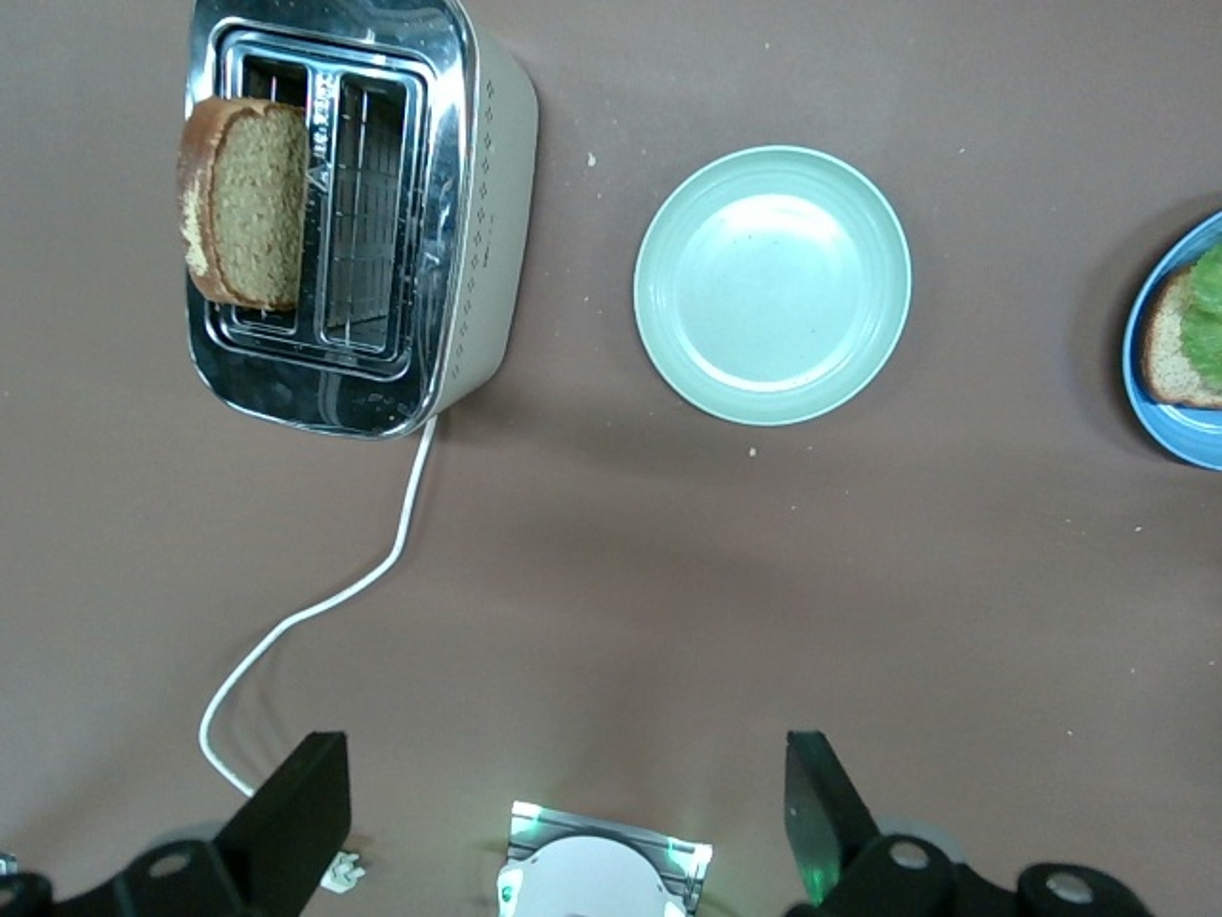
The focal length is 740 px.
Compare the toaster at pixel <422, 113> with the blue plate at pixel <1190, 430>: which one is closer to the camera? the toaster
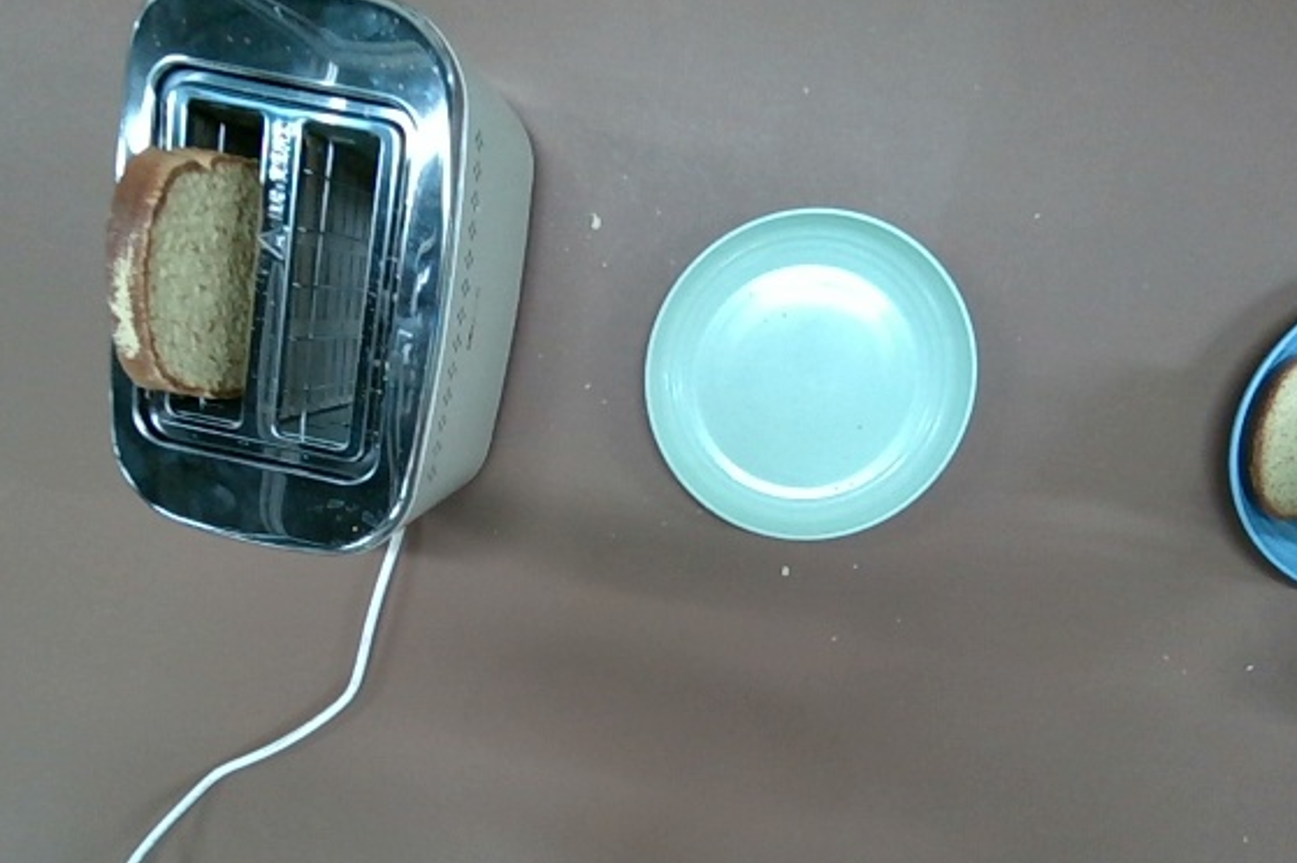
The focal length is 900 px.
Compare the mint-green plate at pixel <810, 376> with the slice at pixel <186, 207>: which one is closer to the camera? the slice
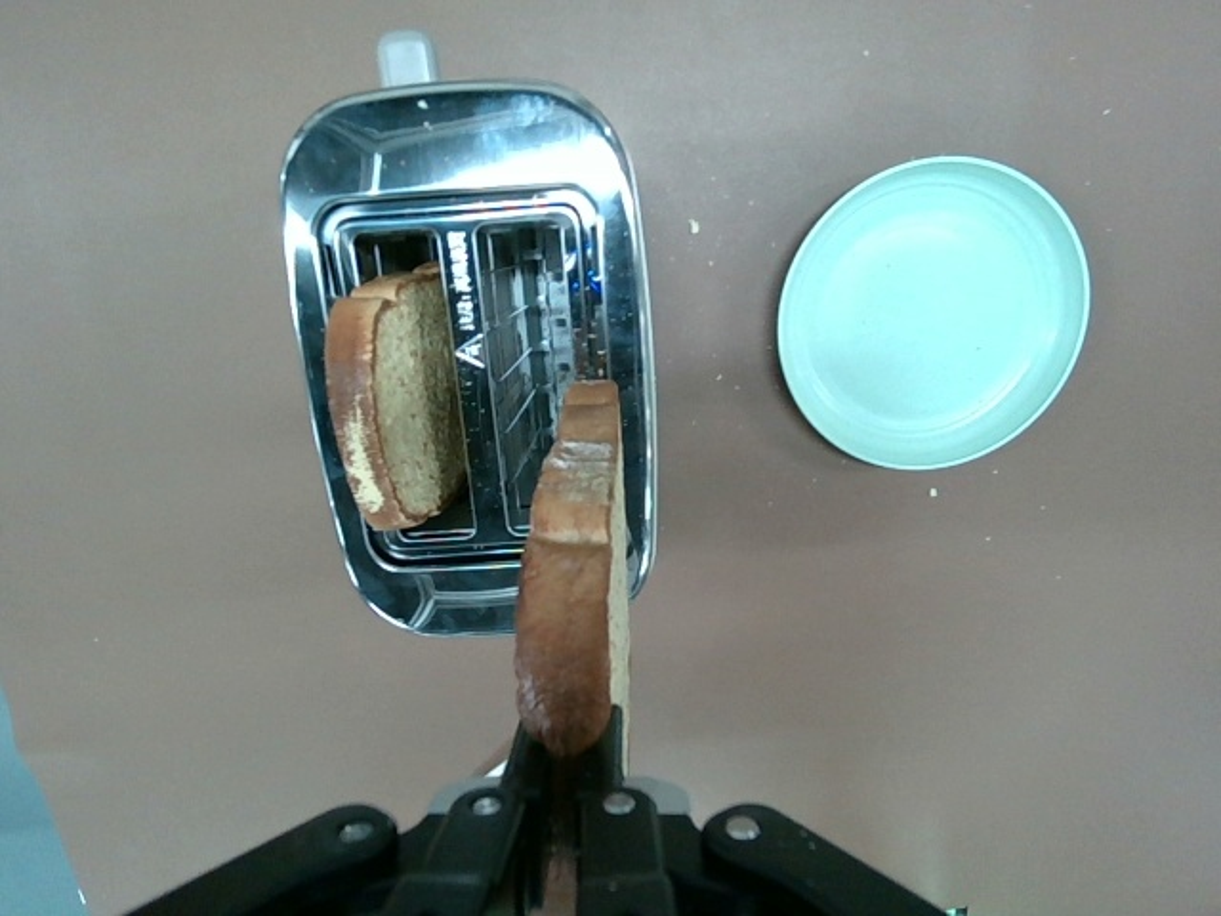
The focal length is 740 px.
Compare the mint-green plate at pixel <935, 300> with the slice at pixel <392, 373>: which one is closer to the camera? the slice
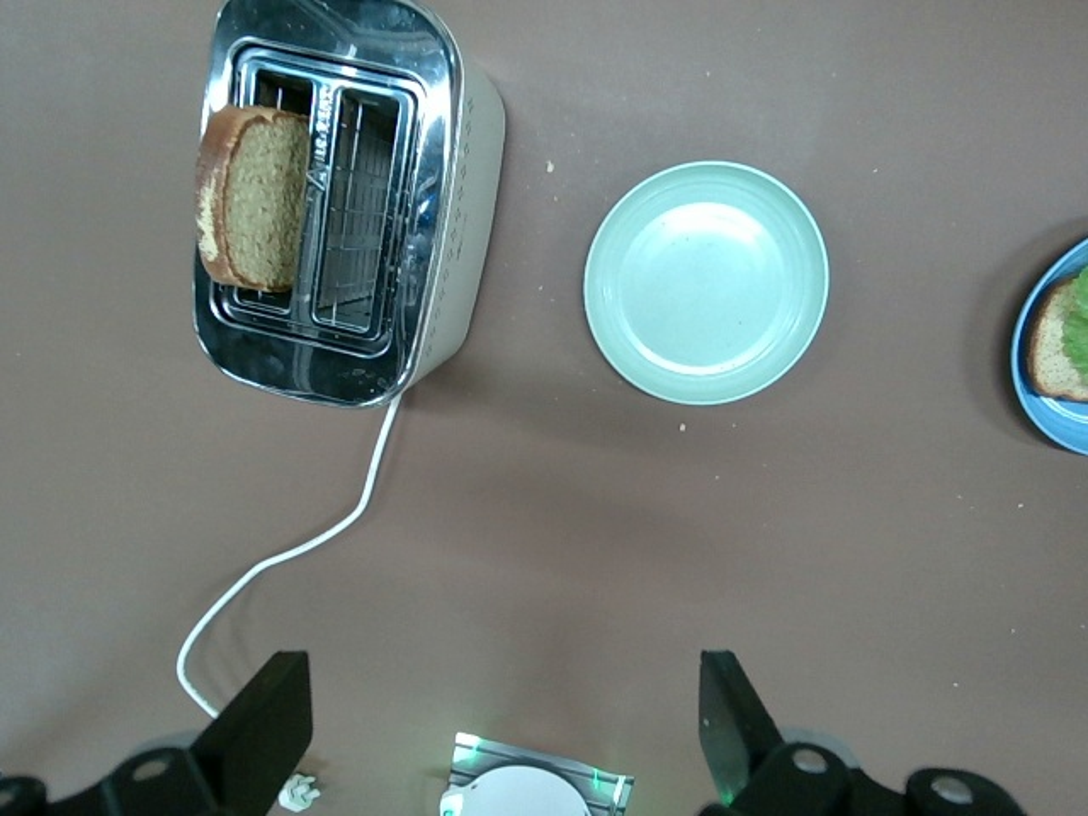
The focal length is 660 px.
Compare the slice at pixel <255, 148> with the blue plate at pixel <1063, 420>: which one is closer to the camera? the slice
